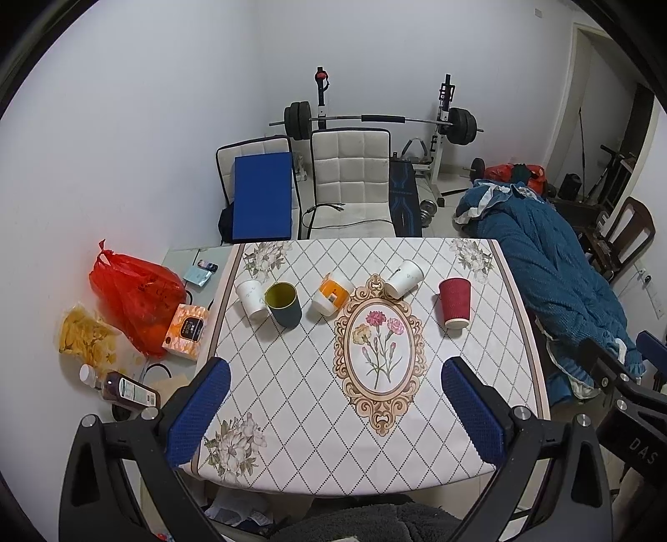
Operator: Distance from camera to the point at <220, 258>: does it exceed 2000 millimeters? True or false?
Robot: false
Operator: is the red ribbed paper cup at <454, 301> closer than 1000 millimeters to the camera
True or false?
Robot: true
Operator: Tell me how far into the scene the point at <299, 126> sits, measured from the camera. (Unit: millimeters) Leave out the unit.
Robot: 1595
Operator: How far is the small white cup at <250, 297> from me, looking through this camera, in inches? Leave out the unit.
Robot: 23.4
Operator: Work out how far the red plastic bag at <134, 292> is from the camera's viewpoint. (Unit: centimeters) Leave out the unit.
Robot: 49.1
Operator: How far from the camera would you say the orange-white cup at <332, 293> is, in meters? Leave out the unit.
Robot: 0.583
